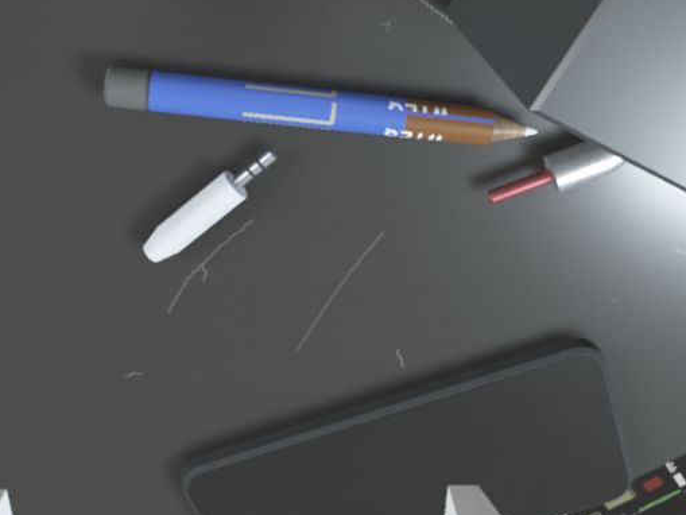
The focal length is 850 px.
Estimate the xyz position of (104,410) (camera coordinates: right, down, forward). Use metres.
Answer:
(-0.077, 0.050, 0.270)

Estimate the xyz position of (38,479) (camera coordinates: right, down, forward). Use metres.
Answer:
(-0.103, 0.075, 0.282)

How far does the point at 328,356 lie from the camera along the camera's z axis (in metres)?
0.268

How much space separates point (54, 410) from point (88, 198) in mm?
77

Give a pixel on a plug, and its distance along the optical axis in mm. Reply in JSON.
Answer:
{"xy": [204, 209], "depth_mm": 229}

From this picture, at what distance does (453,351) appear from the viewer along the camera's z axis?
0.272 meters

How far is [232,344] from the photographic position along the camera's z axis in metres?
0.262

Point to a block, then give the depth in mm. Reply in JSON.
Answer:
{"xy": [682, 51], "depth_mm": 149}

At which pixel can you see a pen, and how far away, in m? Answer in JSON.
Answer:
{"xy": [307, 107], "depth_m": 0.217}

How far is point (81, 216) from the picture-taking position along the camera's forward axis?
9.31 inches

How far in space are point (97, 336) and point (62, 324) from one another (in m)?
0.011

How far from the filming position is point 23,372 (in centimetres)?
26.0

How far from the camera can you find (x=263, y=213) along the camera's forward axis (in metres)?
0.242

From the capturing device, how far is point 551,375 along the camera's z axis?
10.60 inches

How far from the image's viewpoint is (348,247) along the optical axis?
0.819 feet
